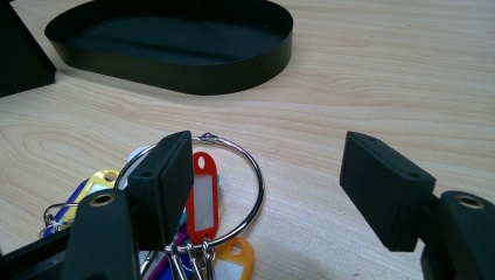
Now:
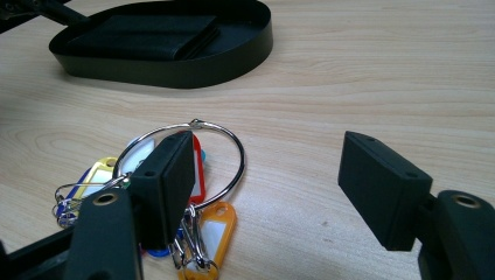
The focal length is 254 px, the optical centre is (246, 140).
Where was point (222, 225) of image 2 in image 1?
[239, 268]
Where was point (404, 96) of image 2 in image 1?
[435, 128]
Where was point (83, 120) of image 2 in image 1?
[79, 120]
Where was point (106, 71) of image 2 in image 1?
[108, 66]
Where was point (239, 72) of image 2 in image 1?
[256, 82]
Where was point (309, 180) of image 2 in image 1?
[336, 218]
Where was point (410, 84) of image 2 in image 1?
[441, 115]
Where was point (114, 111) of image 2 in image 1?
[115, 112]
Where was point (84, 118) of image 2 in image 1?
[80, 117]
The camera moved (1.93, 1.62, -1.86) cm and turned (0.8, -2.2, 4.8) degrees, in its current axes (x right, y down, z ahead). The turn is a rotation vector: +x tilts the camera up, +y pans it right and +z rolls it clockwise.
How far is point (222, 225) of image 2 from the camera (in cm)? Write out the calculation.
Same point in image 1: (239, 268)
Lens distortion: small
Corrected for the turn = (239, 268) rotated by (-0.8, 2.2, -4.8) degrees = (260, 272)
Disparity in y = 272 - 225 = 47 px
Pixels from centre = 272 - 140 = 132 px
Depth = (focal length * move down - pixels from centre * move ahead) / disparity = (254 * 1.62 - 132 * (-1.86)) / 47 = (411.48 - (-245.52)) / 47 = 657 / 47 = 14.0 cm
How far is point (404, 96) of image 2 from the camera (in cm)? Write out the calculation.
Same point in image 1: (435, 128)
Lens distortion: small
Corrected for the turn = (435, 128) rotated by (-0.8, 2.2, -4.8) degrees = (449, 115)
Disparity in x = 449 - 404 = 45 px
Pixels from centre = 449 - 246 = 203 px
Depth = (focal length * move right - pixels from centre * move ahead) / disparity = (254 * 1.93 - 203 * (-1.86)) / 45 = (490.22 - (-377.58)) / 45 = 867.8 / 45 = 19.3 cm
